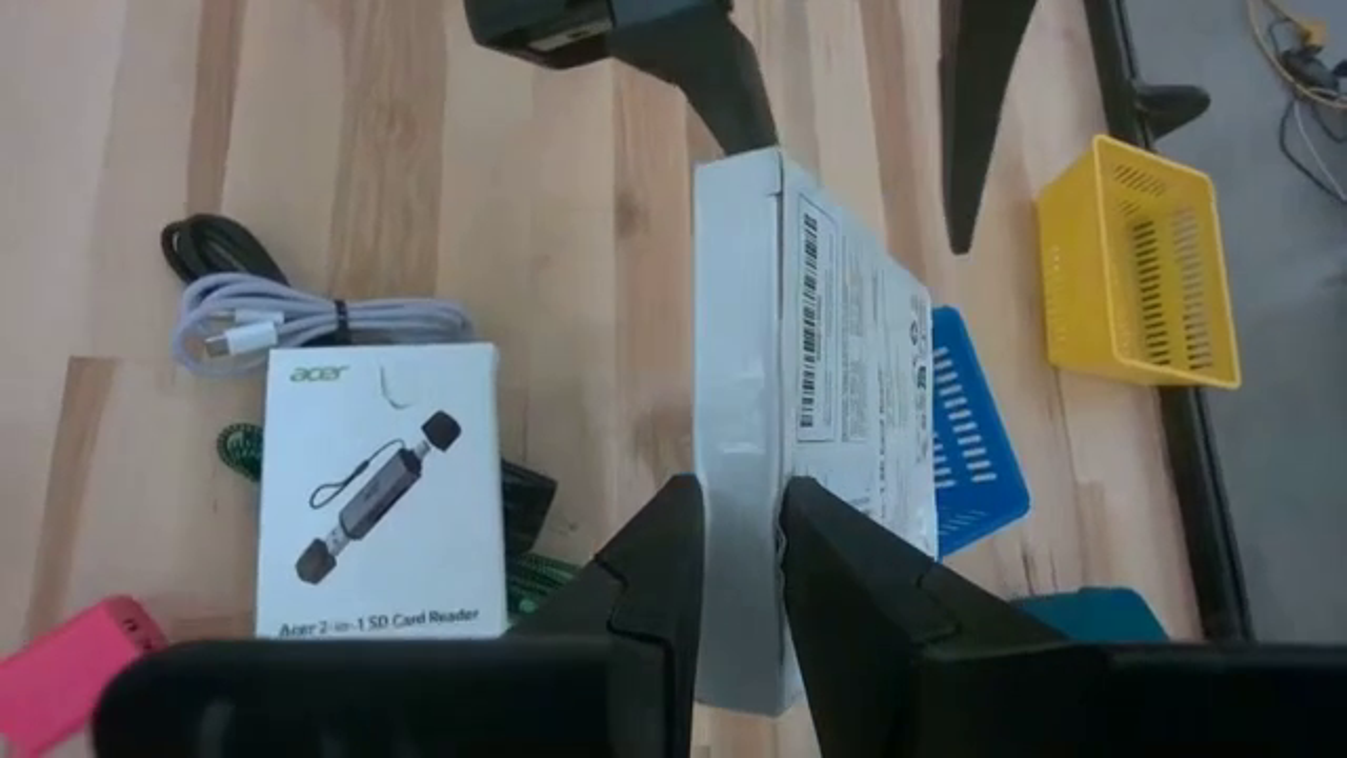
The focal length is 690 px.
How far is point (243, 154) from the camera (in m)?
0.30
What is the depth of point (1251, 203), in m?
2.15
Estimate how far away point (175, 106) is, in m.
0.30
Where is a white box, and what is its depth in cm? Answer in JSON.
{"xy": [382, 550], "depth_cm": 24.9}
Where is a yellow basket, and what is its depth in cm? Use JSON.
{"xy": [1129, 222], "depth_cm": 49.5}
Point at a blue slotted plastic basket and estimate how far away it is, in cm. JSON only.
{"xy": [979, 481], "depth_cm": 36.5}
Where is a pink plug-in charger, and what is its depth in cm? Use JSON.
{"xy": [57, 672], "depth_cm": 21.9}
